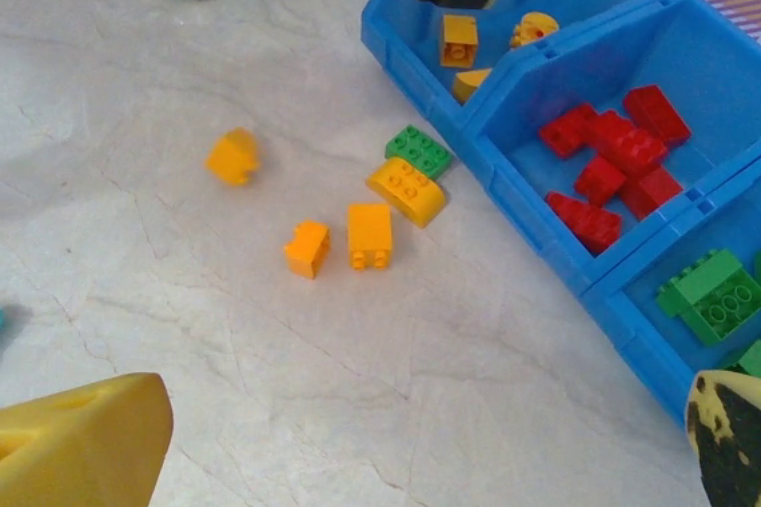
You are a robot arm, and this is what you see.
| sideways move to the yellow brick at 414,194 | 8 millimeters to the left. |
| claw tip to the green brick at 414,147 distance | 362 millimeters. |
